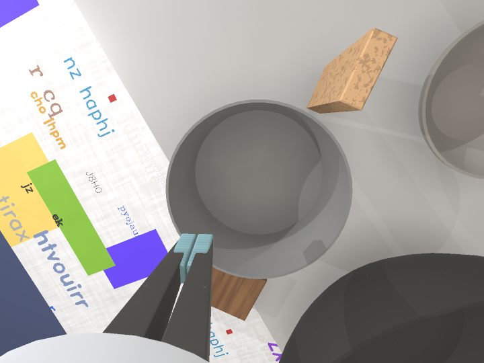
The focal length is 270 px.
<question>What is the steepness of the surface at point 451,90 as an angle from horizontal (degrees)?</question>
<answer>0 degrees</answer>
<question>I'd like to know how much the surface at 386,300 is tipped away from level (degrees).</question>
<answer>86 degrees</answer>
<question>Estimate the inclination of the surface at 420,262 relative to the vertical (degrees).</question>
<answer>18 degrees</answer>
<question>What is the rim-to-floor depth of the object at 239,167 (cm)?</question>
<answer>6.4cm</answer>
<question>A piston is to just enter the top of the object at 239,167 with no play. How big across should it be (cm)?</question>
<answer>11.7cm</answer>
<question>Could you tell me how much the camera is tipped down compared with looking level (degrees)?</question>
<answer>76 degrees</answer>
